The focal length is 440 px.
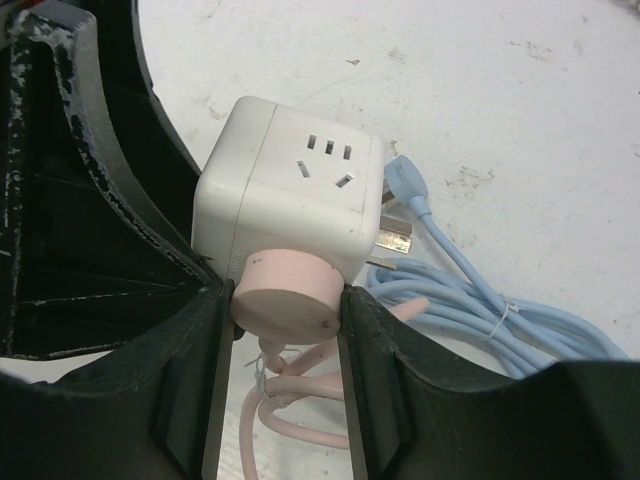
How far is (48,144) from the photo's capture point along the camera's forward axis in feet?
0.328

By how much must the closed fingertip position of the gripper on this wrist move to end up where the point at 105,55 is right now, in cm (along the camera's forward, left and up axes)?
(0.4, 6.6, 8.6)

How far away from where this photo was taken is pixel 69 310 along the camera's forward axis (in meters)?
0.128

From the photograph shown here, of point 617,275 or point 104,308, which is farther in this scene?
point 617,275

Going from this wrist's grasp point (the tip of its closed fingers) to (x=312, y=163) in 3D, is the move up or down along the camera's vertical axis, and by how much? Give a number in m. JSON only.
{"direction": "up", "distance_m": 0.042}

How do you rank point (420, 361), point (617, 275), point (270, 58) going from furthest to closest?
point (270, 58) > point (617, 275) > point (420, 361)

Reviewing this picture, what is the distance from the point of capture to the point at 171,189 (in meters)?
0.187

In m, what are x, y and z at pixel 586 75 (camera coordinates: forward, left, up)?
(0.374, -0.222, 0.138)

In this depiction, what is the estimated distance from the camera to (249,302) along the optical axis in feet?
0.429

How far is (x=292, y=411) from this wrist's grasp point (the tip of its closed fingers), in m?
0.174

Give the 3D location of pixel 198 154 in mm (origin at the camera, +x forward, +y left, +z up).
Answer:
(373, 106, 75)

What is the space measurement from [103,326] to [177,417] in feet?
0.223

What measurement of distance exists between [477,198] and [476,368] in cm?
28.3

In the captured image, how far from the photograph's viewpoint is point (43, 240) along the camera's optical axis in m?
0.116

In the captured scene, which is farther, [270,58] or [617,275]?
[270,58]

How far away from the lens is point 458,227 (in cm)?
33.3

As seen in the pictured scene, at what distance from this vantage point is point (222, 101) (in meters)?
0.392

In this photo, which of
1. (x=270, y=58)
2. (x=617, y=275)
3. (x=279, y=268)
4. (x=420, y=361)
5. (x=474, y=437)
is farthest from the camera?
(x=270, y=58)

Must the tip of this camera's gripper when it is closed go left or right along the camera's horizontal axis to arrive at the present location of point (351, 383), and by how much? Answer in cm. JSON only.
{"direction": "right", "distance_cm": 2.1}

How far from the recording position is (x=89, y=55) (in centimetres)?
9.0

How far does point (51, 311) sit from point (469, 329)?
9.49 inches

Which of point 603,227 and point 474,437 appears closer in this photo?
point 474,437

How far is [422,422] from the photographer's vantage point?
0.215 feet

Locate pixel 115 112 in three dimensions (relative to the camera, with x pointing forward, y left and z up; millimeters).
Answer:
(164, 80, 50)

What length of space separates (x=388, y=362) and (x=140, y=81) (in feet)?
0.456

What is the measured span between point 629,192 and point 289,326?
12.44 inches

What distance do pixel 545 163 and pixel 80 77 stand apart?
1.134ft
